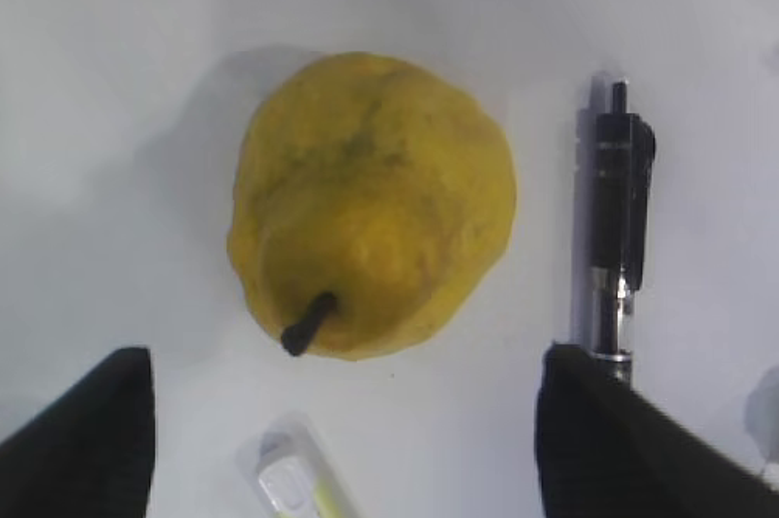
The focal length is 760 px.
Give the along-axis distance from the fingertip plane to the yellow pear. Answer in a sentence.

The fingertips would draw even with the yellow pear after a forward move of 26 mm.

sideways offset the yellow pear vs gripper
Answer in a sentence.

The side-to-side move that centers the gripper on the yellow pear is 5 mm to the right.

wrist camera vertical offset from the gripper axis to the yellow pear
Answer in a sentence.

Viewed through the wrist-mounted camera, the yellow pear is displaced vertically from the gripper's boresight by 22 mm up.

